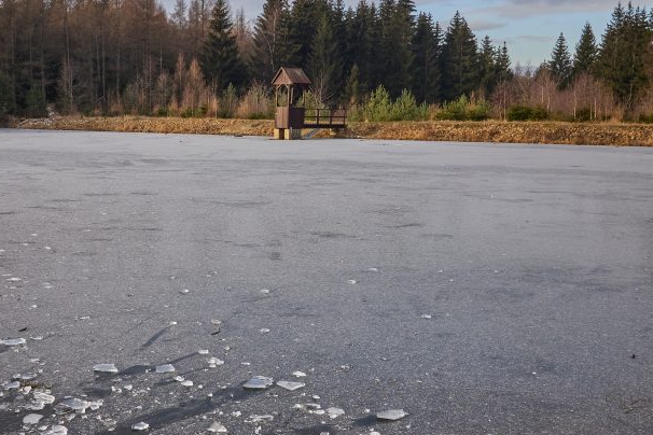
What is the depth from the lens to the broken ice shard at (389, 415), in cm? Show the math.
Edges: (375, 417), (407, 414)
Actual size across the view ≈ 11.5 cm
Size in the image = √((407 - 375)² + (417 - 414)²) = 32 px
Focal length ≈ 670 px
Distance = focal length × actual size / size in the image = 670 × 11.5 / 32 = 240.8 cm
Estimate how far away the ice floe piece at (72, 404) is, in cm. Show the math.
Edges: (61, 401), (90, 407)
Actual size across the view ≈ 10.9 cm
Size in the image = √((90 - 61)² + (407 - 401)²) = 30 px
Distance = focal length × actual size / size in the image = 670 × 10.9 / 30 = 243.4 cm
